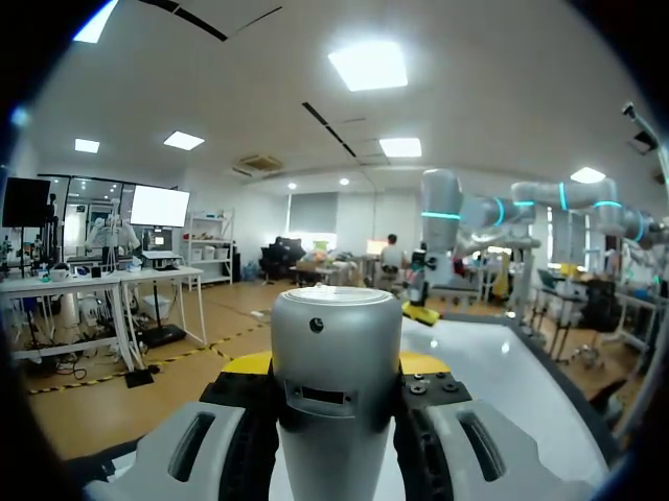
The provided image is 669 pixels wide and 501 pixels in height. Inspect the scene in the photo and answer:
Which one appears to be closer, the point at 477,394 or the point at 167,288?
the point at 477,394

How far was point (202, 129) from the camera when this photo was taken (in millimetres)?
2367

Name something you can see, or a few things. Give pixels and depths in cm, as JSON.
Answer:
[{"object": "probe", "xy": [337, 355], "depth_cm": 6.9}]

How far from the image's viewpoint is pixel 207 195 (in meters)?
4.223

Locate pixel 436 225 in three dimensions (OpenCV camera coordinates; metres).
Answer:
(0.234, -0.078, 0.497)

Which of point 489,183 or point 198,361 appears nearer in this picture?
point 198,361

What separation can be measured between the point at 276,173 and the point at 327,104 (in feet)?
9.551

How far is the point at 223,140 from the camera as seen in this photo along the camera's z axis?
281.8 centimetres

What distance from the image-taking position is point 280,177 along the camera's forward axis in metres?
4.685

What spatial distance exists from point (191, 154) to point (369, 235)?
14.157 feet

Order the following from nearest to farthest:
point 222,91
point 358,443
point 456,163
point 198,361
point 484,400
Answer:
point 358,443
point 484,400
point 198,361
point 222,91
point 456,163

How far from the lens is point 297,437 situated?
0.069 metres

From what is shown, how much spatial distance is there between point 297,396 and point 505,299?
5029 millimetres

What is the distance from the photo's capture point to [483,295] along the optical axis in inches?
160.20

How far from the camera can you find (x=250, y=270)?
5.272 metres

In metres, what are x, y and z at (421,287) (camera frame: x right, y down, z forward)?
(0.217, 0.078, 0.555)

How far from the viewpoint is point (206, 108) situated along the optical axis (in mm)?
1869

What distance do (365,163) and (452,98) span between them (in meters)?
2.413
